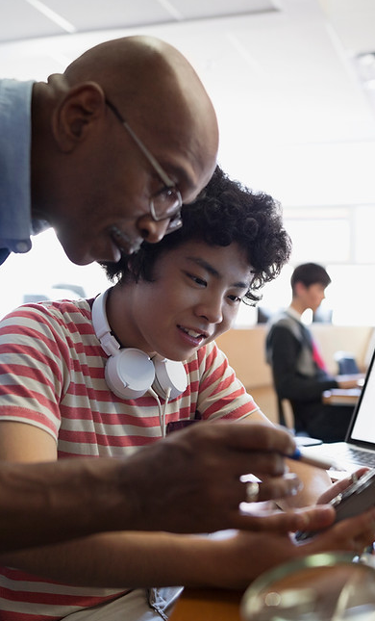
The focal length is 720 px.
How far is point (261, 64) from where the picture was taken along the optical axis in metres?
5.23

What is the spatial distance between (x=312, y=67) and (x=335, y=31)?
55 centimetres

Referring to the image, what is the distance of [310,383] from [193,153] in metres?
3.13

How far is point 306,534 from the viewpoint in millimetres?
862

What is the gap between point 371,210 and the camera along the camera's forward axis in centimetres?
872

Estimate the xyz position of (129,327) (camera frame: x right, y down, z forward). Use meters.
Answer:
(-0.11, 0.03, 1.30)

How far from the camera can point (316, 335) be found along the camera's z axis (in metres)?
7.27

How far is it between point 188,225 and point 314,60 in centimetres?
424

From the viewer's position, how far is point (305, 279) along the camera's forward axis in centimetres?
452

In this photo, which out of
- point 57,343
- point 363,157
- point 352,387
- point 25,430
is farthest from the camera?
point 363,157

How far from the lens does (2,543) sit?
65 cm

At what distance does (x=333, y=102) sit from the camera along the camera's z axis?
6.10 m

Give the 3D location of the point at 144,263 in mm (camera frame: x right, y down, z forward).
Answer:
(-79, -87, 1325)

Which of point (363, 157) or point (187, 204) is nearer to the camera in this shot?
point (187, 204)

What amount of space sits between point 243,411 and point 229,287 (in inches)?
10.2

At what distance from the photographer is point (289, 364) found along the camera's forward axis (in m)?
4.09

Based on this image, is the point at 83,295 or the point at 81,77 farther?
the point at 83,295

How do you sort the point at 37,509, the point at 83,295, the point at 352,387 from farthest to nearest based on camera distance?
the point at 83,295, the point at 352,387, the point at 37,509

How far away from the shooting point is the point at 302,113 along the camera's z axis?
643 centimetres

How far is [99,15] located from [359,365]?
4.51 m

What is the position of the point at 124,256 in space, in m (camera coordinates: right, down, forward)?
(-0.12, -0.10, 1.37)

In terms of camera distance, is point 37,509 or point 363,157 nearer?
point 37,509

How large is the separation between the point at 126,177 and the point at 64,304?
36 cm
